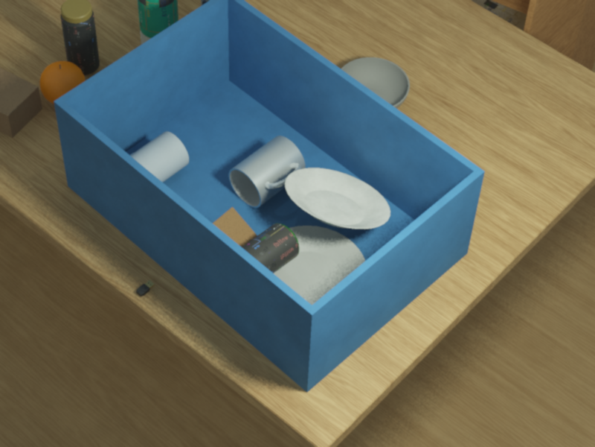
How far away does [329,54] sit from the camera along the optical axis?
8.655 ft

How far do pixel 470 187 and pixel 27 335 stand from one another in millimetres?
1368

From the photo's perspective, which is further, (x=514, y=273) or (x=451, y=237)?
(x=514, y=273)

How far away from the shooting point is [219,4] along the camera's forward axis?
7.898ft

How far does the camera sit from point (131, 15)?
8.827 ft

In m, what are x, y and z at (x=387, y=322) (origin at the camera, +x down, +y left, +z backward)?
(0.166, -0.151, -2.249)

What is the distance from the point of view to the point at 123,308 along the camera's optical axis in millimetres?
3192

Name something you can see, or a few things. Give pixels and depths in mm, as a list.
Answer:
- plate (337,198): 2335 mm
- jar (79,35): 2494 mm

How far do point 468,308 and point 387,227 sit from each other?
20.8 centimetres

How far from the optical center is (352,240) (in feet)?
7.714

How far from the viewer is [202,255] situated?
7.071 feet

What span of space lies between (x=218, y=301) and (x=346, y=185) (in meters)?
0.328

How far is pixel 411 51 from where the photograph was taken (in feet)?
8.693

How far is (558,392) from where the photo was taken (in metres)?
3.082

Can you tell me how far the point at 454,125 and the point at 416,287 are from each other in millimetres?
412

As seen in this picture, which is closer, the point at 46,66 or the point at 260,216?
the point at 260,216

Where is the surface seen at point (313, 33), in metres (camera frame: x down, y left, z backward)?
(-0.376, -0.032, -2.672)

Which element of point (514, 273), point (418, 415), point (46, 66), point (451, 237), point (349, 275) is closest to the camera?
point (349, 275)
